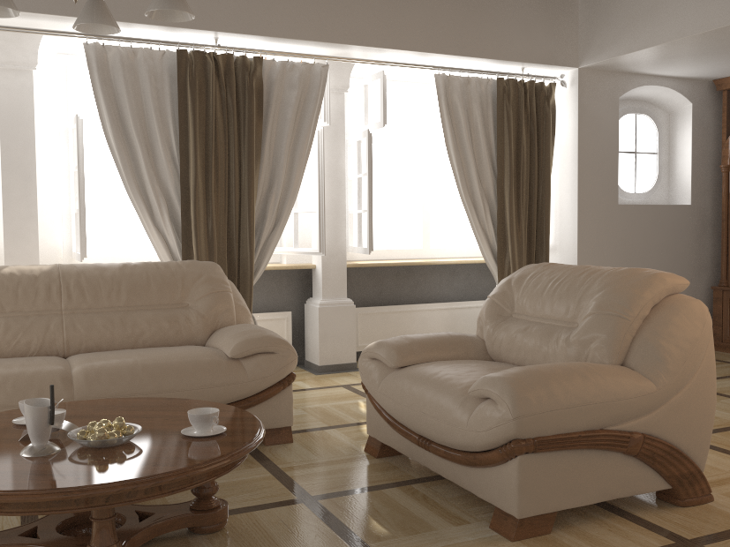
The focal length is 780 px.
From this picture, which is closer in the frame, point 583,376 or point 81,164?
point 583,376

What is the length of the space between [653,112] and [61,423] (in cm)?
569

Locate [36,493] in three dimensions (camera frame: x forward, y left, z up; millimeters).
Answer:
(2085, 864, -580)

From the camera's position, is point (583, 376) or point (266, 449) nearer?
point (583, 376)

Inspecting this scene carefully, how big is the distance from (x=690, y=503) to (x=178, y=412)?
77.6 inches

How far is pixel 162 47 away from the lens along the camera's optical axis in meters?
5.29

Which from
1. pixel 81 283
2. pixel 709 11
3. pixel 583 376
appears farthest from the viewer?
pixel 709 11

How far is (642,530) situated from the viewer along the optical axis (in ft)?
9.00

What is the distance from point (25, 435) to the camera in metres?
2.58

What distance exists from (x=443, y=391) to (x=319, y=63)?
3.34m

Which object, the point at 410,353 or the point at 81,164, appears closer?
the point at 410,353

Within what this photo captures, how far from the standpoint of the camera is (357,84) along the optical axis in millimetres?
6128

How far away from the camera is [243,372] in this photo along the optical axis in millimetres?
3802

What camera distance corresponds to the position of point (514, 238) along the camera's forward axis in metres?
5.89

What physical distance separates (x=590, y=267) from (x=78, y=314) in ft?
8.34

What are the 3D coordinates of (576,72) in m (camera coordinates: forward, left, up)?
(6.06, -1.65, 1.56)

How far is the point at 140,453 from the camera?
2421mm

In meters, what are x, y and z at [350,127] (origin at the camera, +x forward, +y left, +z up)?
(6.32, 0.11, 1.18)

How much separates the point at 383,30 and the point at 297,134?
0.92 m

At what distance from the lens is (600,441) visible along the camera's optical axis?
2.76 meters

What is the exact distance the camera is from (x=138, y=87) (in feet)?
16.1

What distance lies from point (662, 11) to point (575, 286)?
2.87 meters

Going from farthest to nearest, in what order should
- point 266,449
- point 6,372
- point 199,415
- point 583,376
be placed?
point 266,449
point 6,372
point 583,376
point 199,415
